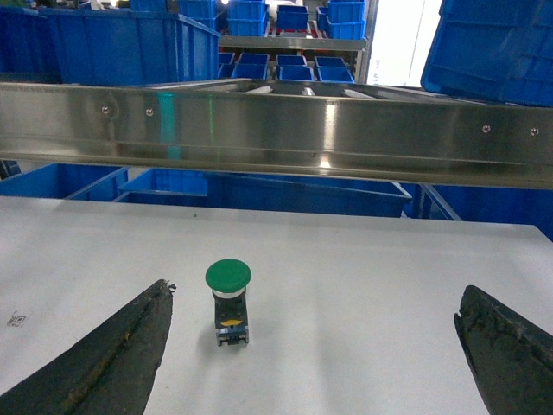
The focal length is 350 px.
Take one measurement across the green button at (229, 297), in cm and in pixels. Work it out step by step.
Actual span ≈ 7.9 cm
Endpoints: (226, 258), (234, 343)
Span in the image = √((234 - 226)² + (343 - 258)²) = 85 px
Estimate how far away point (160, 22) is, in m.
0.835
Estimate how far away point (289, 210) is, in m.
0.796
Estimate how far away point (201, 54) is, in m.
1.038
